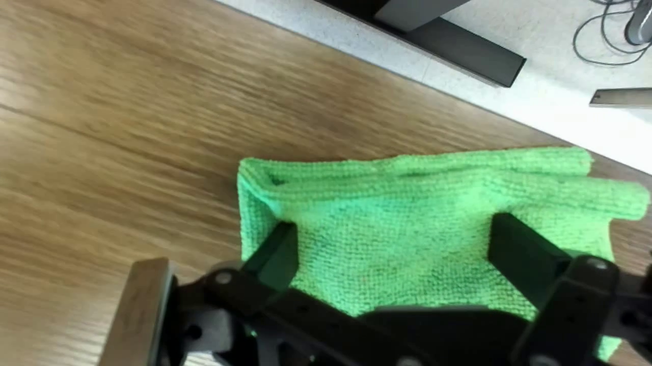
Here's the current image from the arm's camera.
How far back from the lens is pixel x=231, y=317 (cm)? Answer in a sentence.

Relative to the camera, pixel x=231, y=317 sits at a depth of 11.1 cm.

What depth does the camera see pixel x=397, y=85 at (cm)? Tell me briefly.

The image puts pixel x=397, y=85 at a depth of 14.3 cm.

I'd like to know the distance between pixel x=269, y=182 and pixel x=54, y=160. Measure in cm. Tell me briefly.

The estimated distance from pixel x=54, y=160 to pixel x=269, y=182 is 8.0 cm.

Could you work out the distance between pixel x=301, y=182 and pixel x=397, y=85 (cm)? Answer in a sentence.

A straight line from pixel x=301, y=182 to pixel x=397, y=85 would be 5.2 cm long.

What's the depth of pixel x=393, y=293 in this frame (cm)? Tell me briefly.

The distance from the camera to pixel x=393, y=293 is 15.3 cm.

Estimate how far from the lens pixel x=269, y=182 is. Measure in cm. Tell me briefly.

The distance from the camera to pixel x=269, y=182 is 14.3 cm.

